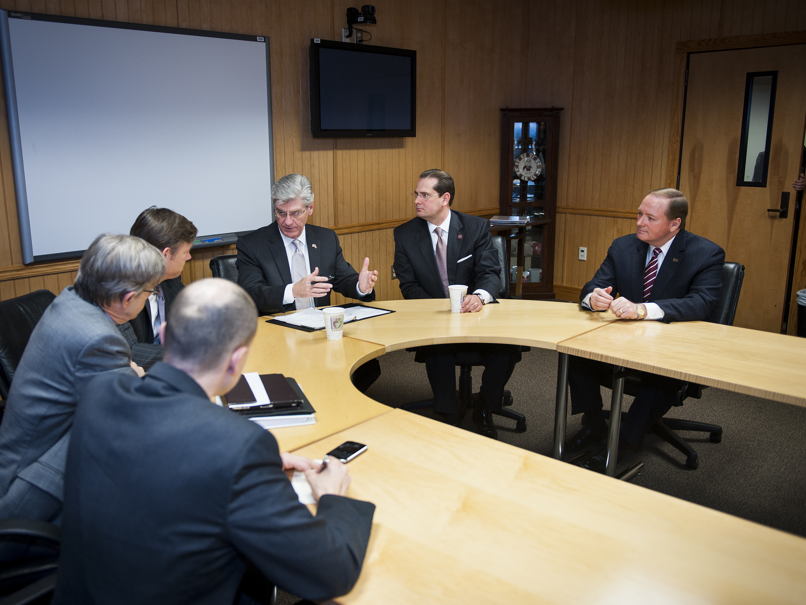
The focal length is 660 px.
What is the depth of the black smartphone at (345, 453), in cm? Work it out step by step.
Edges: (327, 454), (367, 447)
Actual span parallel to the image plane: about 10.9 cm
Span in pixels = sqrt((367 - 327)^2 + (454 - 447)^2) = 41 px
Depth = focal length * actual span / span in pixels = 660 * 10.9 / 41 = 175.5 cm
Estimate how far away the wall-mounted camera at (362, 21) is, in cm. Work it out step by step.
Edges: (362, 5), (362, 42)
Actual span parallel to the image plane: about 27.1 cm
Span in pixels = 42 - 5 = 37 px
Depth = focal length * actual span / span in pixels = 660 * 27.1 / 37 = 483.4 cm
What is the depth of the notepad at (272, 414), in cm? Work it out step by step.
Edges: (241, 414), (294, 378)
Actual span parallel to the image plane: about 18.9 cm
Span in pixels = sqrt((294 - 241)^2 + (414 - 378)^2) = 64 px
Depth = focal length * actual span / span in pixels = 660 * 18.9 / 64 = 194.9 cm
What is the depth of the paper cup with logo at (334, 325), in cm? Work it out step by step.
Edges: (333, 307), (333, 340)
Actual span parallel to the image plane: about 13.5 cm
Span in pixels = 340 - 307 = 33 px
Depth = focal length * actual span / span in pixels = 660 * 13.5 / 33 = 270.0 cm
